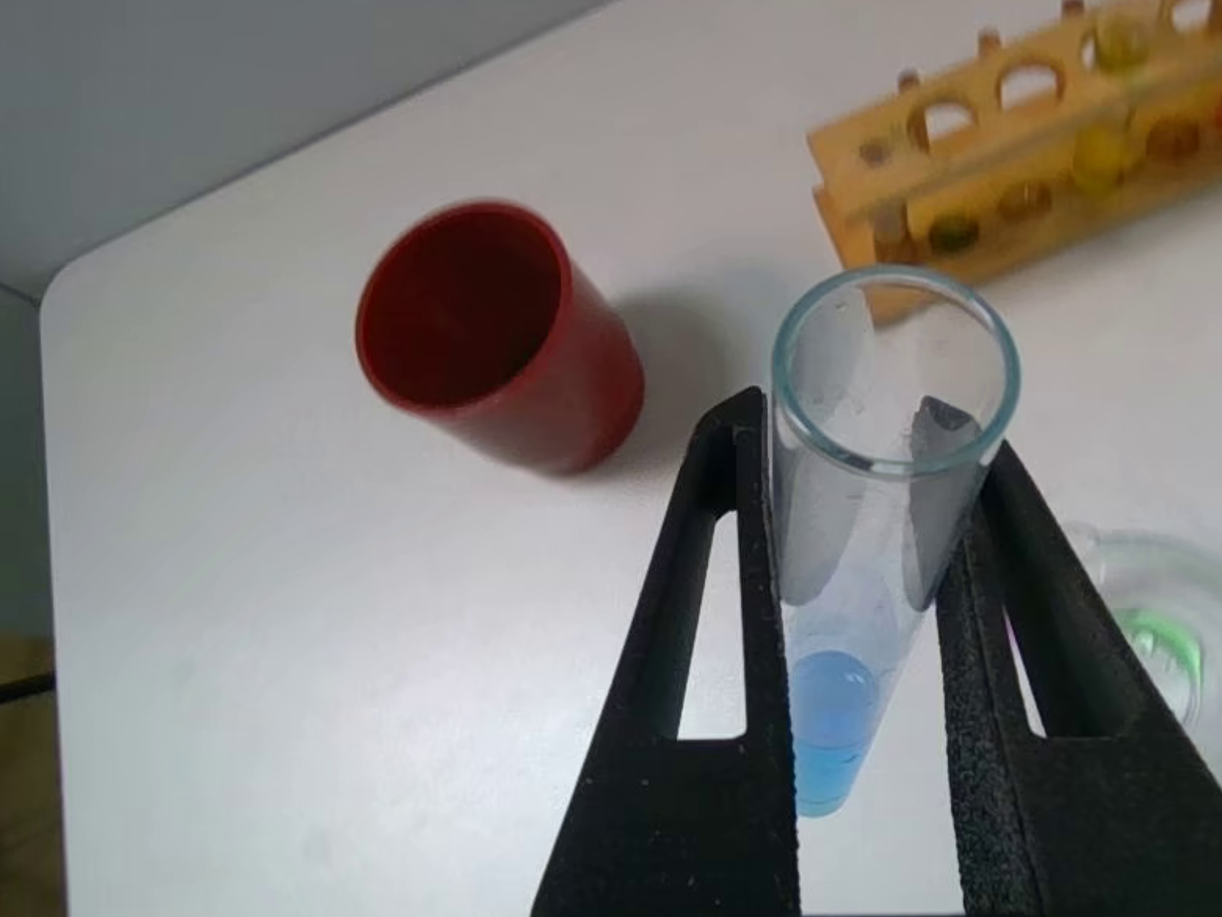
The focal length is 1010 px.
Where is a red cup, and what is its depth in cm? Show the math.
Position in the image: (492, 334)
Opposite edges: (377, 264), (641, 401)
Apparent span = √((641 − 377)² + (401 − 264)²) = 297 px
True span ≈ 11.1 cm
Depth = focal length × true span ÷ apparent span = 1010 × 11.1 ÷ 297 = 37.7 cm
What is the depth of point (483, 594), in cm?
41.5
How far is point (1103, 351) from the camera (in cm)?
38.3
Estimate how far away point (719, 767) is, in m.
0.08
